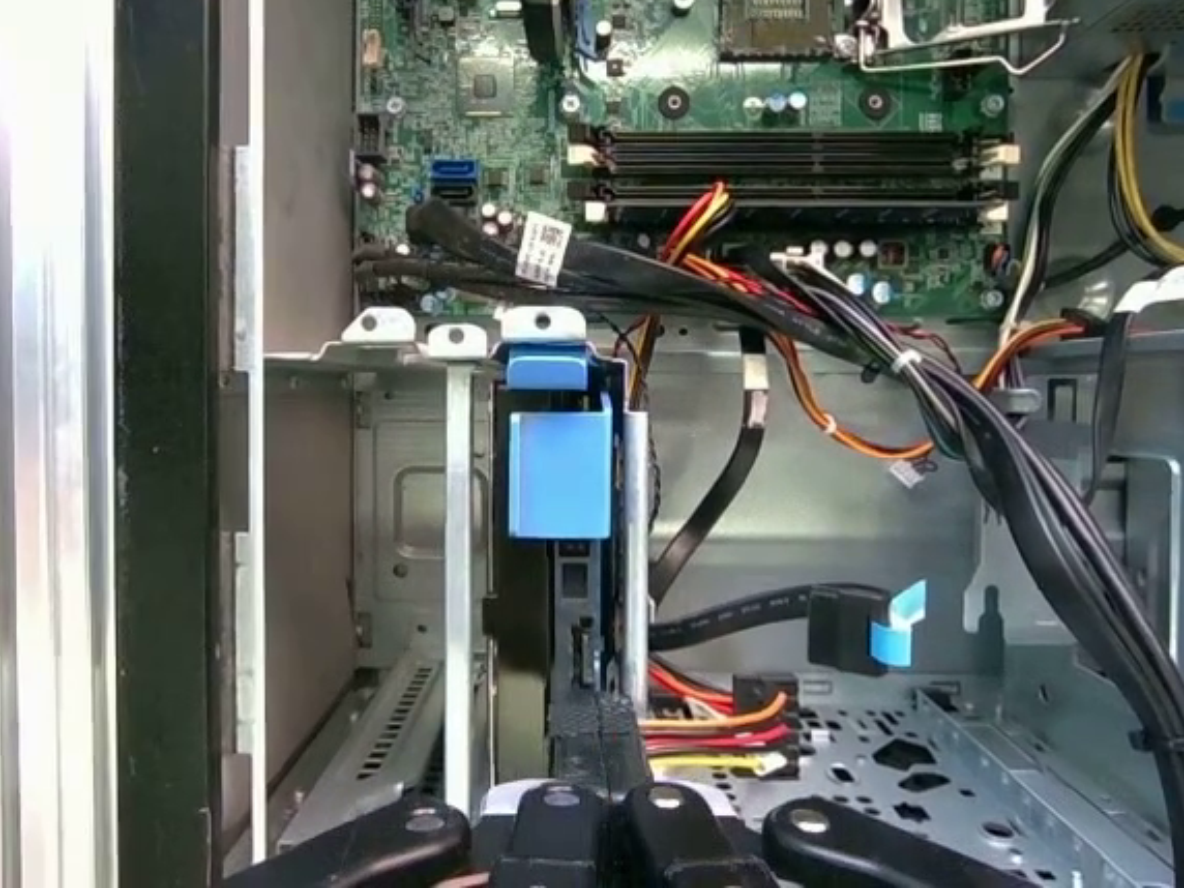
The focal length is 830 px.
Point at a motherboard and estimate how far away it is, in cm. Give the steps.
Position in the image: (580, 58)
Opposite edges: (357, 107), (1009, 107)
Size in the image = 1009 − 357 = 652 px
True size ≈ 24.3 cm
Distance from the camera = focal length × true size ÷ size in the image = 830 × 24.3 ÷ 652 = 30.9 cm
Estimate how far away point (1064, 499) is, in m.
0.220
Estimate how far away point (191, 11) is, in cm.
15.5
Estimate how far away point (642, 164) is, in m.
0.300
